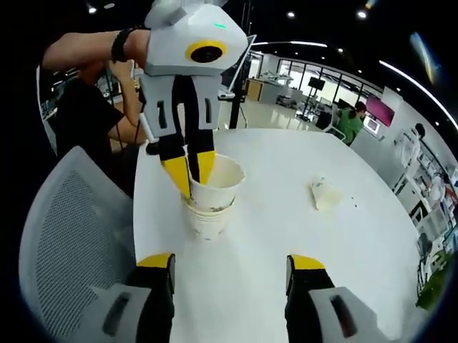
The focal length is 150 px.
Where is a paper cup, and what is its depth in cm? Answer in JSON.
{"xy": [212, 196], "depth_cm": 15.9}
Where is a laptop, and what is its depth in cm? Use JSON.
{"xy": [230, 75], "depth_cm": 42.7}
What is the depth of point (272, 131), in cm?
66.1
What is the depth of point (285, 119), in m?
3.321
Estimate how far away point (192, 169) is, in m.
0.159
